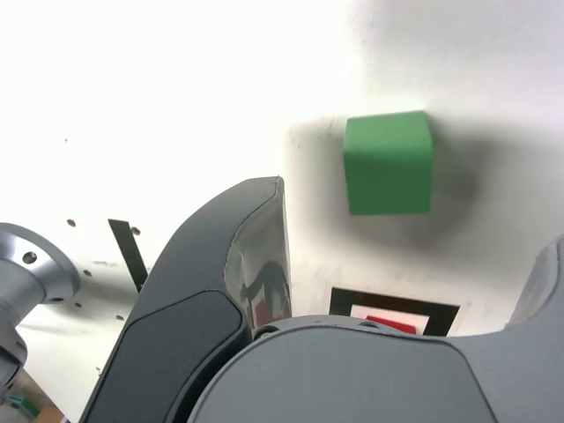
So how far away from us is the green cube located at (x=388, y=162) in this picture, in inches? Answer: 6.4
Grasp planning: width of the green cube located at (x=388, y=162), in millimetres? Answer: 40
